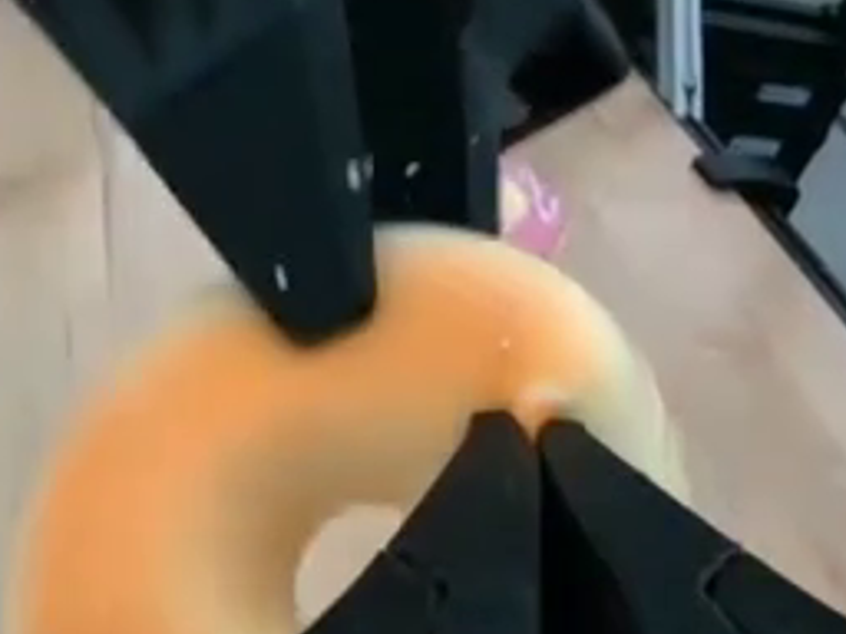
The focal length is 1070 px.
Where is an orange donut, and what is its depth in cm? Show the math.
Pixel: (246, 434)
Endpoints: (13, 576), (614, 325)
Size in the image = sqrt((614 - 13)**2 + (576 - 325)**2) = 651 px
Physical size ~ 7.8 cm
Depth = focal length * physical size / size in the image = 1070 * 7.8 / 651 = 12.8 cm
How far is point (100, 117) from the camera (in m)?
0.463
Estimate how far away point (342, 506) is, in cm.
13.2
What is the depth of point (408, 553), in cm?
7.6
